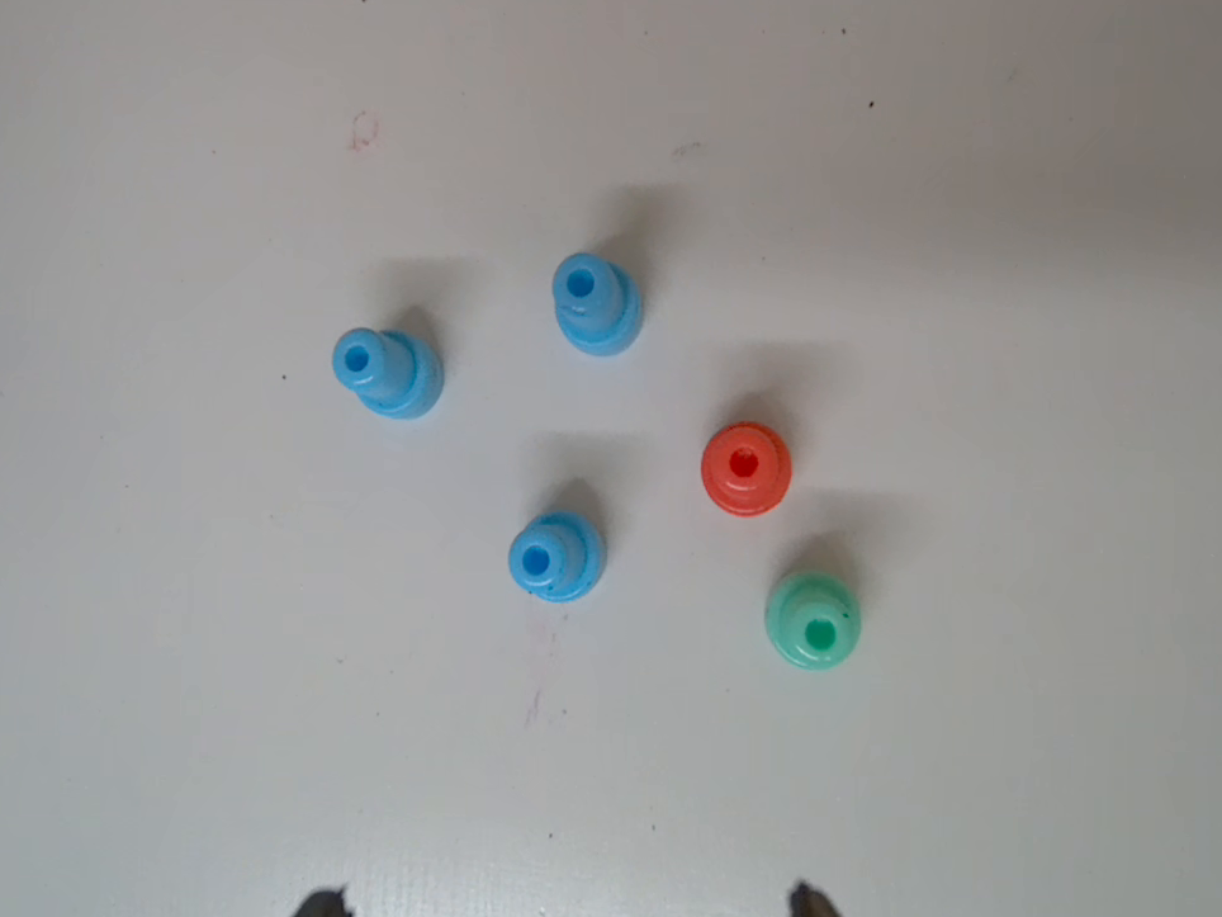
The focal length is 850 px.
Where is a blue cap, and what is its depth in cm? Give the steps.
Location: (559, 553)
Edges: (508, 557), (604, 557)
Size in the image = 604 - 508 = 96 px
Actual size ≈ 3.0 cm
Depth = focal length · actual size / size in the image = 850 · 3.0 / 96 = 26.6 cm
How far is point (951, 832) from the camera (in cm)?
24.7
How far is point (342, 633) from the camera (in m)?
0.28
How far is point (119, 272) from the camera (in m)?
0.31
